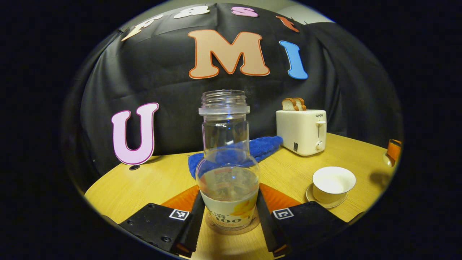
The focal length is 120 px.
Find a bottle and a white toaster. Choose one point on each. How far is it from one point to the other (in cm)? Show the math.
Bottle: pixel (226, 170), depth ≈ 8.1 cm
White toaster: pixel (300, 125), depth ≈ 30.9 cm
Gap in the image plane ≈ 22.6 cm
Depth gap = 30.9 − 8.1 = 22.8 cm
Straight-line distance = √(gap in the image plane² + depth gap²) = √(22.6² + 22.8²) = 32.1 cm
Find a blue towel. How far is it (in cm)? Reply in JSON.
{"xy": [264, 145], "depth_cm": 39.1}
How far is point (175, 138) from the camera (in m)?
0.465
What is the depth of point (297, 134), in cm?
33.0
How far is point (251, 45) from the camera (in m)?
0.401
